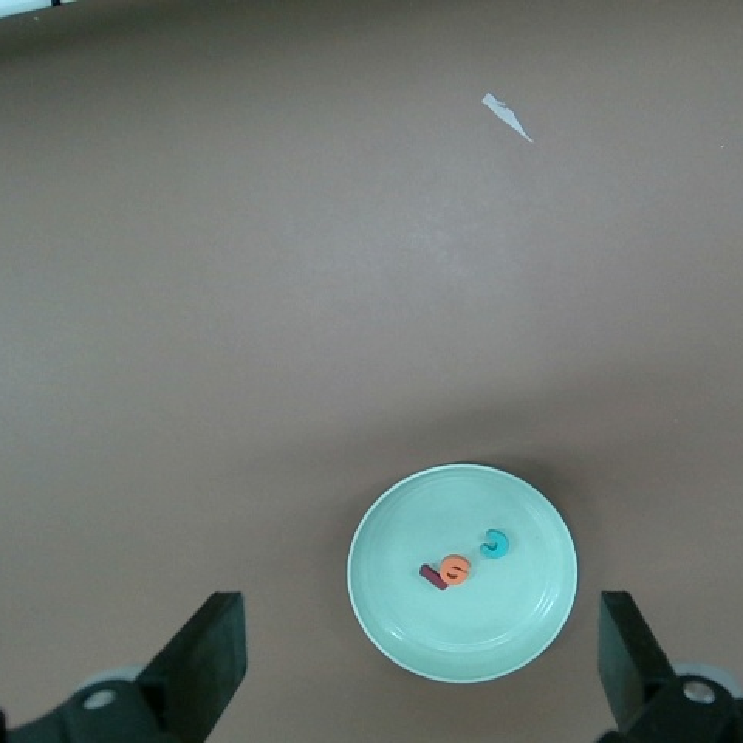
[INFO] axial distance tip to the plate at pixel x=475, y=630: 35.6cm.
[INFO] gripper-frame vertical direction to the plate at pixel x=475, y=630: Down.
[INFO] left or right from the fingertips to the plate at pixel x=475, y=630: Right.
